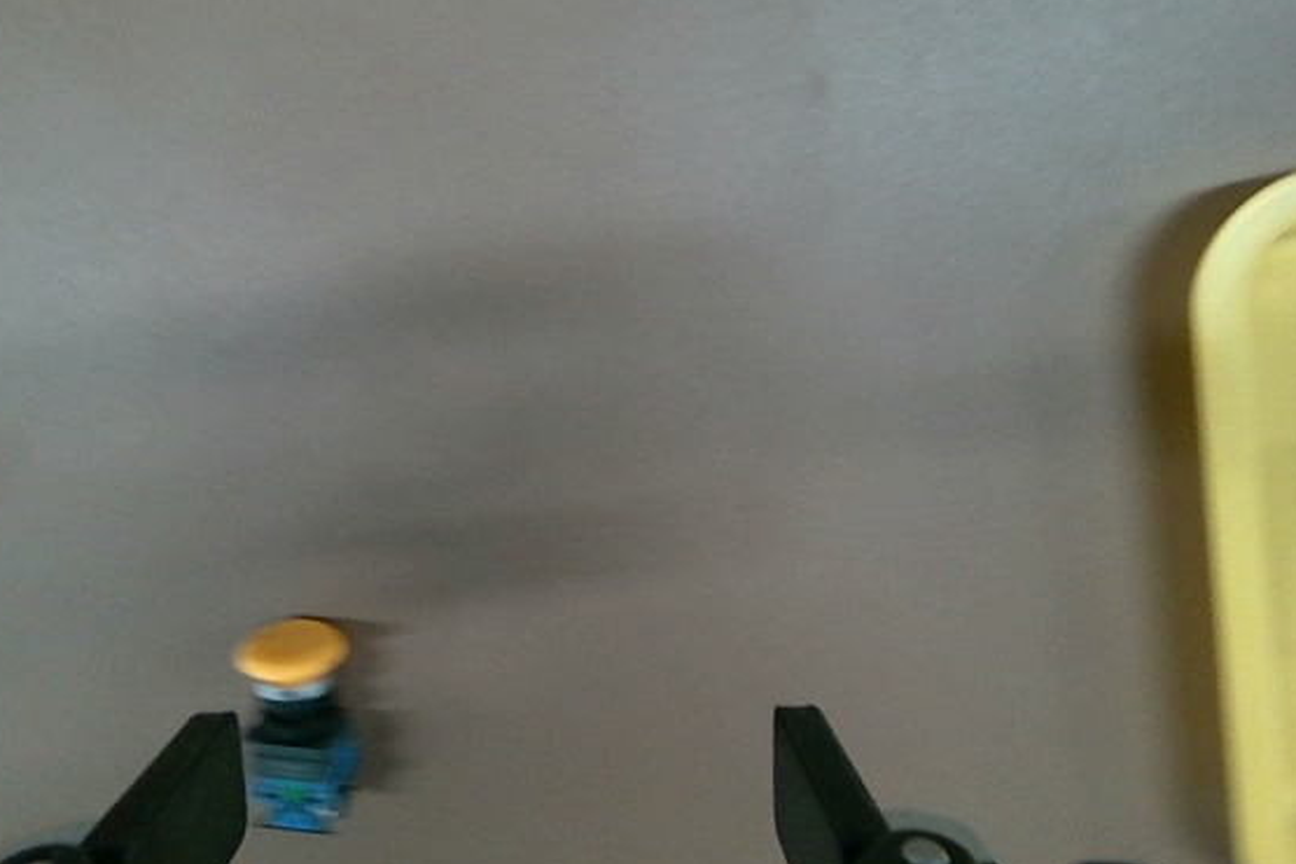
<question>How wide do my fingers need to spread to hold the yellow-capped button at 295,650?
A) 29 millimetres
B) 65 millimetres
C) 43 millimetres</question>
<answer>C) 43 millimetres</answer>
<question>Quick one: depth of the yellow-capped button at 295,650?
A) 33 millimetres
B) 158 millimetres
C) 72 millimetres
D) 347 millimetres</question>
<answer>D) 347 millimetres</answer>
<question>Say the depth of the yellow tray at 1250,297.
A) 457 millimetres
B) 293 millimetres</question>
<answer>B) 293 millimetres</answer>
